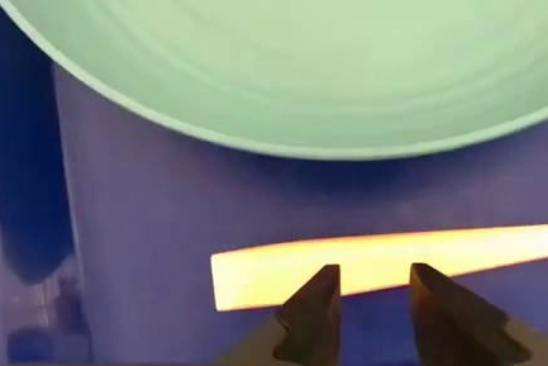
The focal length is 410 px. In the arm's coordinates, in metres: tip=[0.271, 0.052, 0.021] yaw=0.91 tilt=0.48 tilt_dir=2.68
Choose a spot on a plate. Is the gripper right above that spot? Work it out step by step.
Plate: at (357, 67)
Where the gripper would land: (373, 275)
Gap right in the picture ≈ -0.006 m
Gap up in the picture ≈ 0.069 m
Picture right, in the arm's axes = (cos(yaw), sin(yaw)) = (cos(0.91), sin(0.91)) = (0.614, 0.790)
Picture up, in the arm's axes = (-sin(yaw), cos(yaw)) = (-0.790, 0.614)
Move = gap right × picture right + gap up × picture up = -0.006 × (0.614, 0.790) + 0.069 × (-0.790, 0.614) = (-0.058, 0.038) m
Goal = tip + move = (0.271, 0.052) + (-0.058, 0.038) = (0.213, 0.090) m
Distance to move = √((-0.058)² + 0.038²) = 0.069 m
Lined up (within 0.02 m)? 0.069 ≥ 0.02, so no
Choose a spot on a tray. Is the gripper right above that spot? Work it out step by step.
Tray: at (129, 233)
Where the gripper would land: (373, 275)
Gap right in the picture ≈ -0.085 m
Gap up in the picture ≈ 0.014 m
Picture right, in the arm's axes = (cos(yaw), sin(yaw)) = (cos(0.91), sin(0.91)) = (0.614, 0.790)
Picture up, in the arm's axes = (-sin(yaw), cos(yaw)) = (-0.790, 0.614)
Move = gap right × picture right + gap up × picture up = -0.085 × (0.614, 0.790) + 0.014 × (-0.790, 0.614) = (-0.063, -0.059) m
Goal = tip + move = (0.271, 0.052) + (-0.063, -0.059) = (0.208, -0.007) m
Distance to move = √((-0.063)² + (-0.059)²) = 0.086 m
Lined up (within 0.02 m)? 0.086 ≥ 0.02, so no
